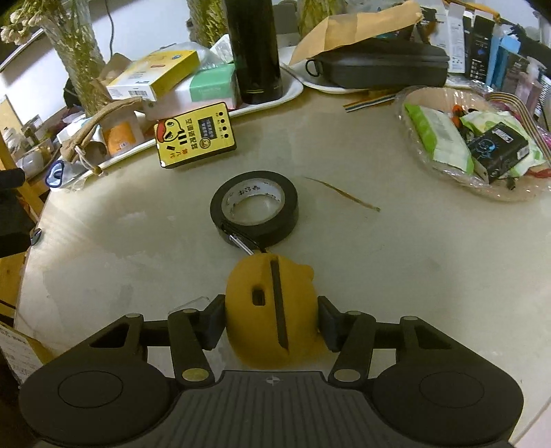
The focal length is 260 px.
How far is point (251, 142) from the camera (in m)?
0.287
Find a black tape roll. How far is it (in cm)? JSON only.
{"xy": [254, 207], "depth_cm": 22.7}
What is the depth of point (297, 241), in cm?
20.2
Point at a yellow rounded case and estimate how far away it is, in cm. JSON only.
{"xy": [272, 310], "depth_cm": 11.3}
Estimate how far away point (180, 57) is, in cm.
27.7
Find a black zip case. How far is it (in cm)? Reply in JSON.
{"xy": [382, 65], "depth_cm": 26.2}
